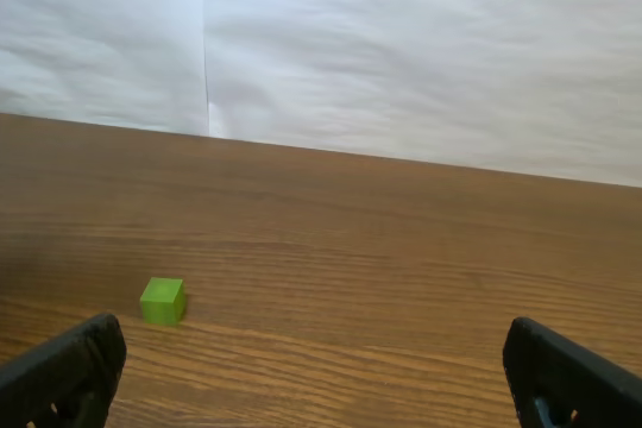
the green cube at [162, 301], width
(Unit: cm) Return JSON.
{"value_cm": 3.3}
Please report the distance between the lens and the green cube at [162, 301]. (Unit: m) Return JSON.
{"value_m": 0.305}
